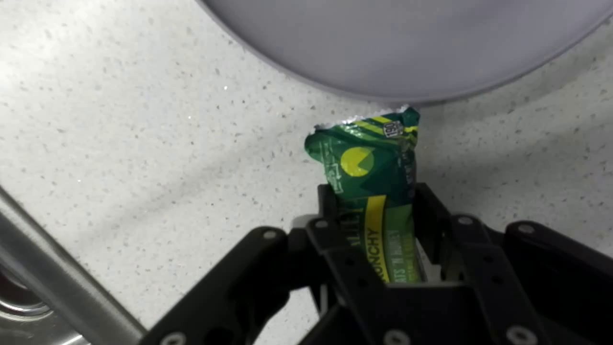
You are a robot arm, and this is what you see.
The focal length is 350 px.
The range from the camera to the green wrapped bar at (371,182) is 157 mm.
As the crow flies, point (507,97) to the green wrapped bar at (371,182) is 105 mm.
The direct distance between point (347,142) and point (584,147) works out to 157 mm.
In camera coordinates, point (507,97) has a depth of 199 mm.
